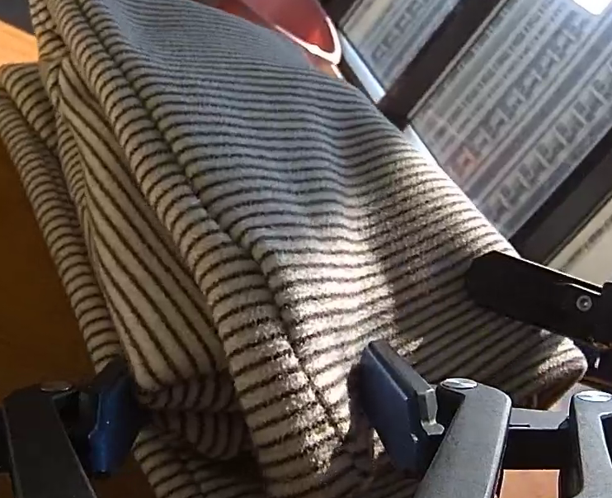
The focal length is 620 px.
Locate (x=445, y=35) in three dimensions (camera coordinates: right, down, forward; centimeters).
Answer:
(41.7, -61.6, 169.6)

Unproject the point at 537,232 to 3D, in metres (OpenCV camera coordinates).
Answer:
(0.503, -0.030, 1.274)

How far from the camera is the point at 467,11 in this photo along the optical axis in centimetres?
165.2

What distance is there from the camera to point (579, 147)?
4.316 ft

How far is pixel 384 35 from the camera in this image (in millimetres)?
2032

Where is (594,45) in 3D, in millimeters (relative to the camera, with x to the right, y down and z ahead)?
(715, -482, 1333)

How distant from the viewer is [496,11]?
162.3cm

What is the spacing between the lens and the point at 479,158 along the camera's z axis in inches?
62.03

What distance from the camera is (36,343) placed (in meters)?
0.155

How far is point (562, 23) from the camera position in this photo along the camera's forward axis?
56.24 inches

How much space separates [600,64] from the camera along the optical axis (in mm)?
1310

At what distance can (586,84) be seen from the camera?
1.333 metres
